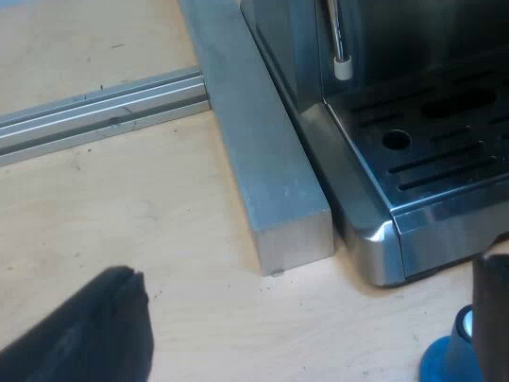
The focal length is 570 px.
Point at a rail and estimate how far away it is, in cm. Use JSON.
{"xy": [85, 116], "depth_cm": 48.7}
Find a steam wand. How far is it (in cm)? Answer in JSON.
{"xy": [334, 23], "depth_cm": 38.1}
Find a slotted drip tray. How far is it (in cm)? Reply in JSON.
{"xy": [483, 136], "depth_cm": 38.0}
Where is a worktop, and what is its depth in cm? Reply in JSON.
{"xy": [94, 212], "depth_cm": 44.5}
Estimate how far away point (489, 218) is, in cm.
35.5
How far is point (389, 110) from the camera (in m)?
0.410
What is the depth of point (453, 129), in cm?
38.7
